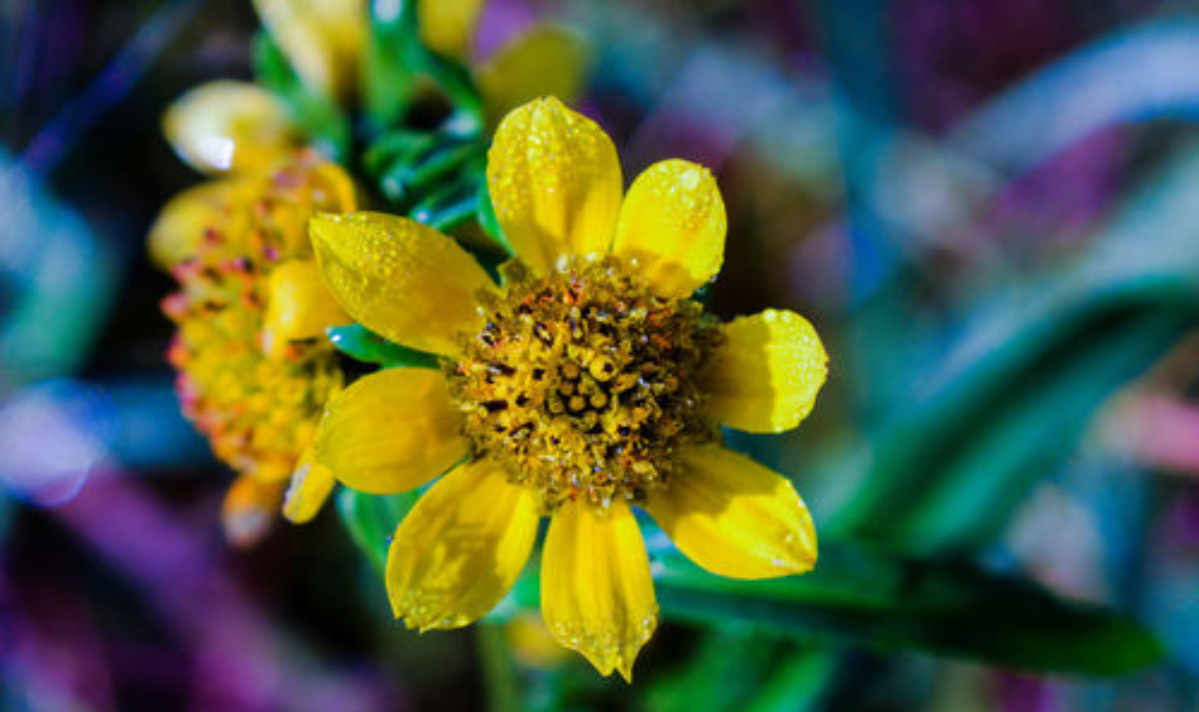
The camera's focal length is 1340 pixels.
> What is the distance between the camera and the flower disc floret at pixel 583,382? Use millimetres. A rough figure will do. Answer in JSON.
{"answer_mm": 78}
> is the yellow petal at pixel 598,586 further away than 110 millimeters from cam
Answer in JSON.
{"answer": false}
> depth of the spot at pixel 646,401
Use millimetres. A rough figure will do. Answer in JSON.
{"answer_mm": 78}
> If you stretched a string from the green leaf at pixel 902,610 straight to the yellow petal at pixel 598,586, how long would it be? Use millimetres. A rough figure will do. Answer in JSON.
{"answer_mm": 28}
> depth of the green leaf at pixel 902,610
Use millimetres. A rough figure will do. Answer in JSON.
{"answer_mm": 94}
